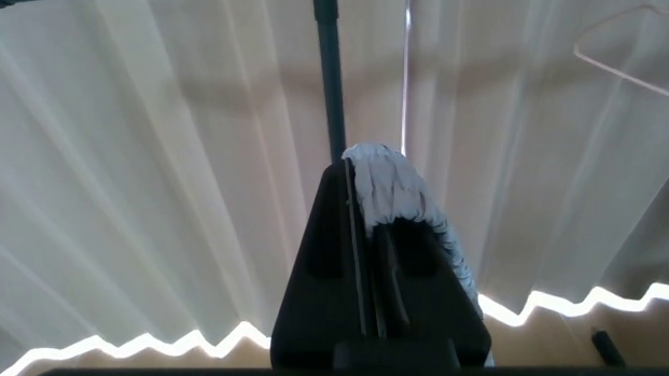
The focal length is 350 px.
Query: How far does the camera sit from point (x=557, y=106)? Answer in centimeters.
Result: 67.4 cm.
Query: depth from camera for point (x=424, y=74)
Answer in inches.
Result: 24.2 in.
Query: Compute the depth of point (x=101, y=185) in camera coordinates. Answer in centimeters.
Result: 73.8 cm.
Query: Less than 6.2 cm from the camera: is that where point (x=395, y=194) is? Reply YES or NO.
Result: NO.
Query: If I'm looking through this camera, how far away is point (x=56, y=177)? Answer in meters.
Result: 0.728 m.
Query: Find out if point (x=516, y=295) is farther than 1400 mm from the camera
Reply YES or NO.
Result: NO.
